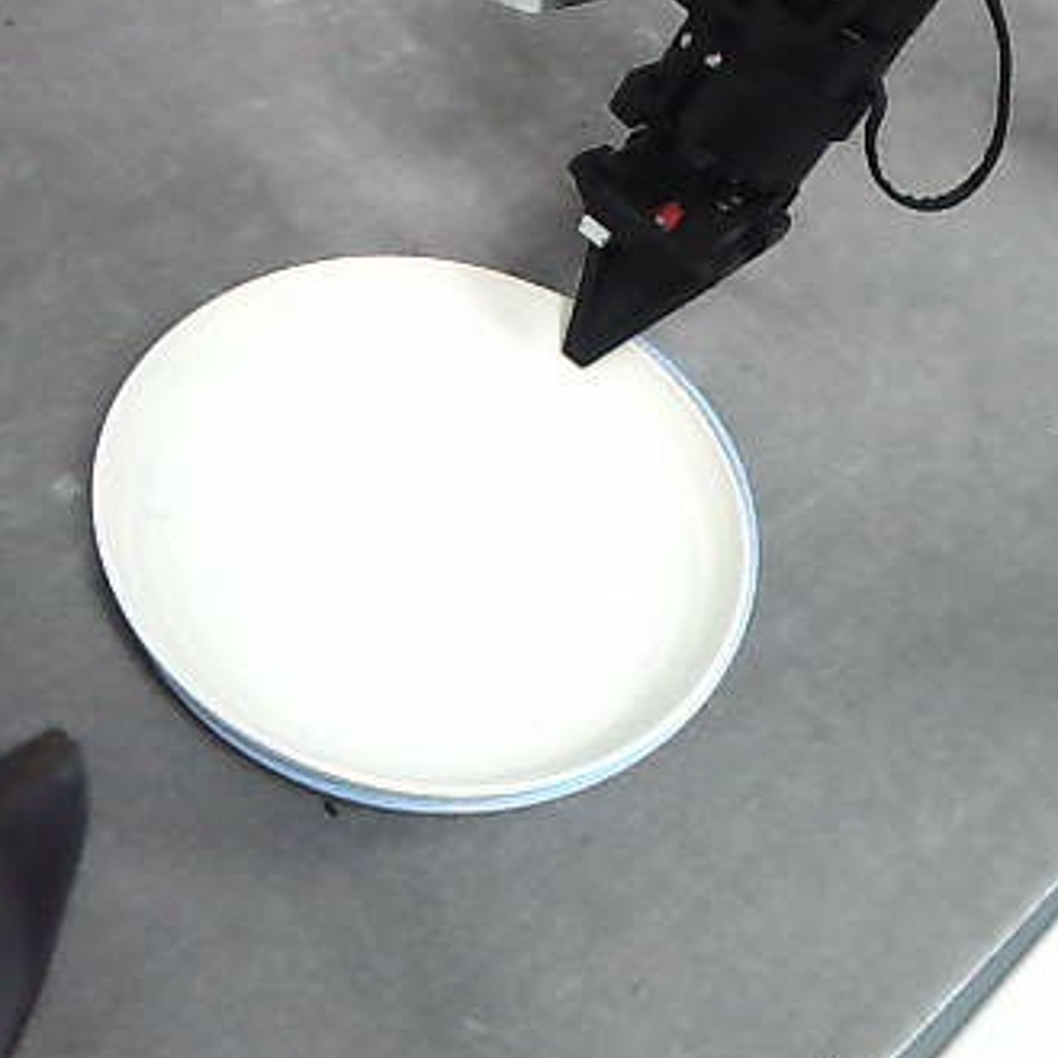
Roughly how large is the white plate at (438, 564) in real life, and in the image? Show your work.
True size ≈ 20.7 cm
Edge pixels: (98, 533), (754, 533)
Size in the image = 754 - 98 = 656 px
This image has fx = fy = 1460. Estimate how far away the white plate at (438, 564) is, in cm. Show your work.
Distance from the camera = focal length · true size / size in the image = 1460 · 20.7 / 656 = 46.1 cm
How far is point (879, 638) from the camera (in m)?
0.494
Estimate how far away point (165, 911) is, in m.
0.394
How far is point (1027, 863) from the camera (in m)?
0.456
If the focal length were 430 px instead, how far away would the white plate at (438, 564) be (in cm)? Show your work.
Distance from the camera = focal length · true size / size in the image = 430 · 20.7 / 656 = 13.6 cm
